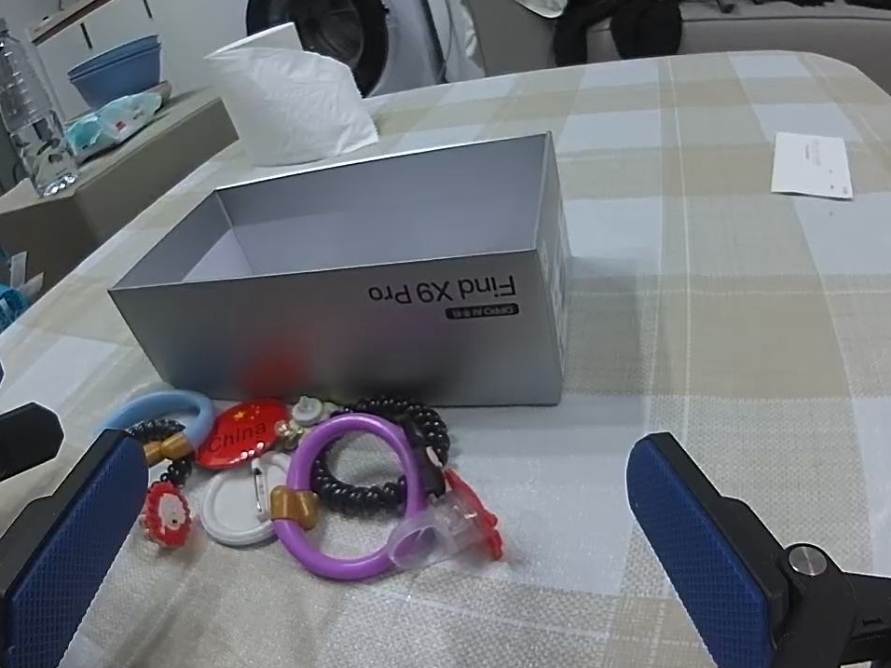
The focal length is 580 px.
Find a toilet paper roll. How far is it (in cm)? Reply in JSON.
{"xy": [293, 102], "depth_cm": 49.3}
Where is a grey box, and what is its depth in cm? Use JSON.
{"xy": [412, 271], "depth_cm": 17.0}
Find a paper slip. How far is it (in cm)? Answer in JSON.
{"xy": [805, 162], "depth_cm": 26.8}
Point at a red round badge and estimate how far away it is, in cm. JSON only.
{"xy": [241, 435], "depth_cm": 20.8}
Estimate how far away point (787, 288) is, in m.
0.20
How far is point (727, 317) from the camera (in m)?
0.20
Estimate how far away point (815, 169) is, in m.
0.26
